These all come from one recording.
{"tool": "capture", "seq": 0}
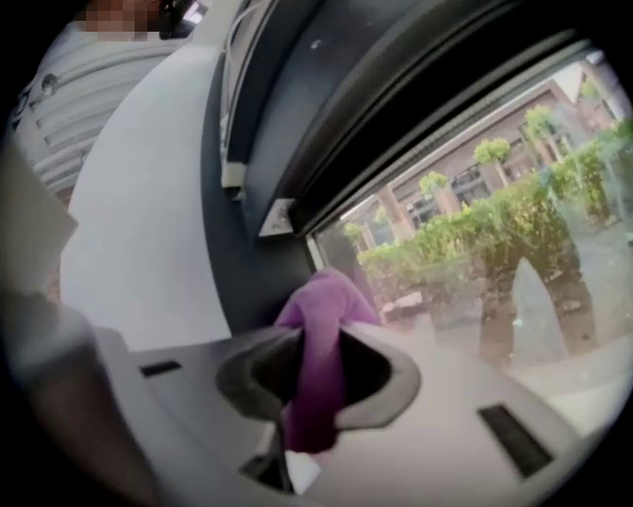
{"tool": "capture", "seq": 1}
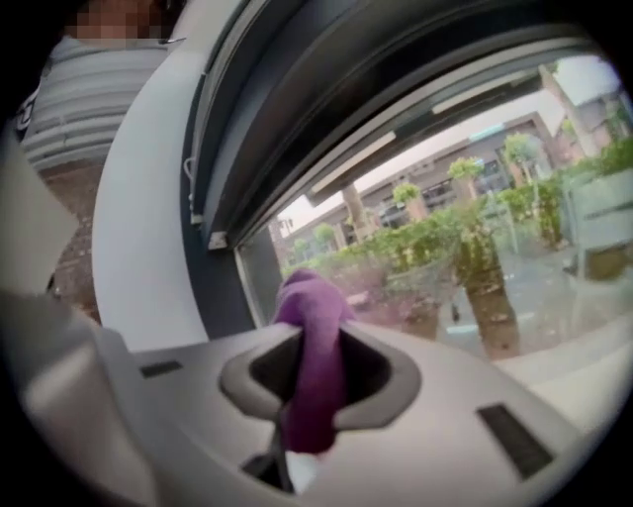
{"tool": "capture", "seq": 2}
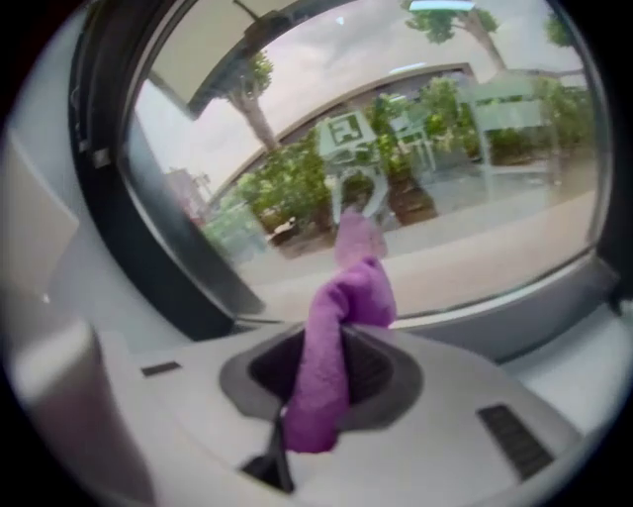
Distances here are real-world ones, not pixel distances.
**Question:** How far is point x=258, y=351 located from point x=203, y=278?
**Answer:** approximately 45 cm

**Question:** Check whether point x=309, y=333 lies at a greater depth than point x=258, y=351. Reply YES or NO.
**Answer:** YES

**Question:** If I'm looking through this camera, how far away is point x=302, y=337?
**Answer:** approximately 9 cm

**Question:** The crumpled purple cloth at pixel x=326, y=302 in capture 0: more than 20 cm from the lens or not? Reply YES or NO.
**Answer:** NO

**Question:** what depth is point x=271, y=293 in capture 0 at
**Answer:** approximately 15 cm

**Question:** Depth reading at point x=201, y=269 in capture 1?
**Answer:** approximately 28 cm

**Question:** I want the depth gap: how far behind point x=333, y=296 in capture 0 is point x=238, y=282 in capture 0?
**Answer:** approximately 3 cm

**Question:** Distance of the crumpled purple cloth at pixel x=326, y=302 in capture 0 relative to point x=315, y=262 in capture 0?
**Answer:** approximately 9 cm

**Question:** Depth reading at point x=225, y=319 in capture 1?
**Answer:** approximately 29 cm

